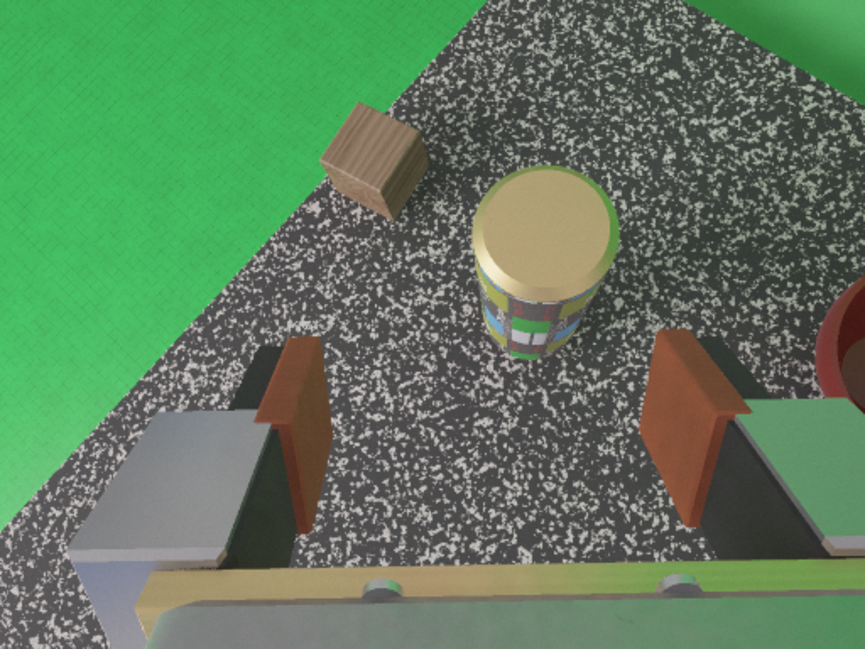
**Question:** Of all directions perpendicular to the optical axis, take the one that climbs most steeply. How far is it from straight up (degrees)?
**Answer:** 75°.

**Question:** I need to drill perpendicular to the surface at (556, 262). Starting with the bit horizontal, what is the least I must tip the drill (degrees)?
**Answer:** 90°.

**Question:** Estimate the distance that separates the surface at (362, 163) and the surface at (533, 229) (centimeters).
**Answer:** 15 centimetres.

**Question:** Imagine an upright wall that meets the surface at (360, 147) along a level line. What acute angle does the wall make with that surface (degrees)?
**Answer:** 90°.

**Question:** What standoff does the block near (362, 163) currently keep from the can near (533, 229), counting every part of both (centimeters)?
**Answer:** 7 centimetres.

